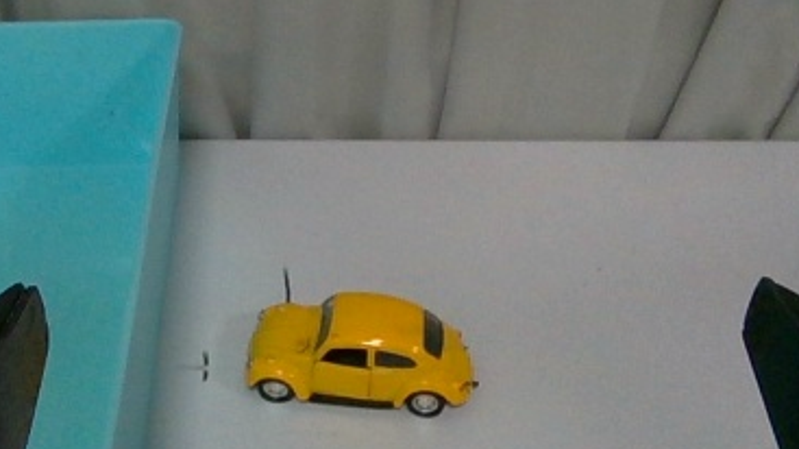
Operator: how far is the toy located at (x=364, y=347) off the gripper line vertically in the hand cam
No need to be exact.
Robot: 0.22 m down
Operator: How far does the arm still need to advance before the fingertips are even with the toy located at (x=364, y=347)? No need to be exact.
Robot: approx. 0.21 m
